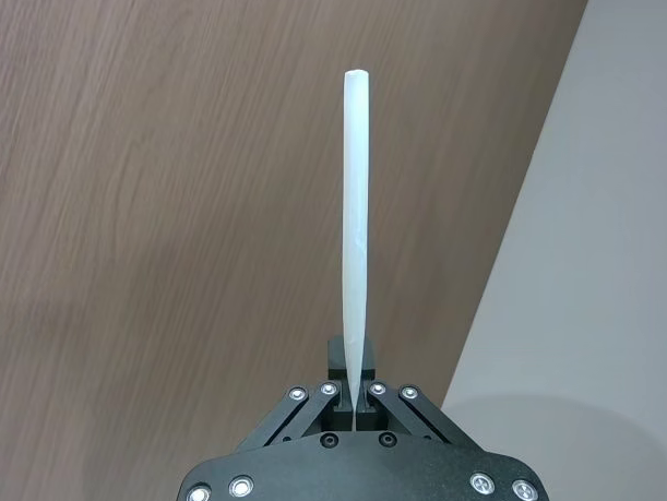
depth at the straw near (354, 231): 153 mm
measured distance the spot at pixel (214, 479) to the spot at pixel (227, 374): 286 mm
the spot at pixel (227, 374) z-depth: 396 mm
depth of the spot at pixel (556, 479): 685 mm
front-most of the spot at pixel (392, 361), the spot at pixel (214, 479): The spot at pixel (214, 479)
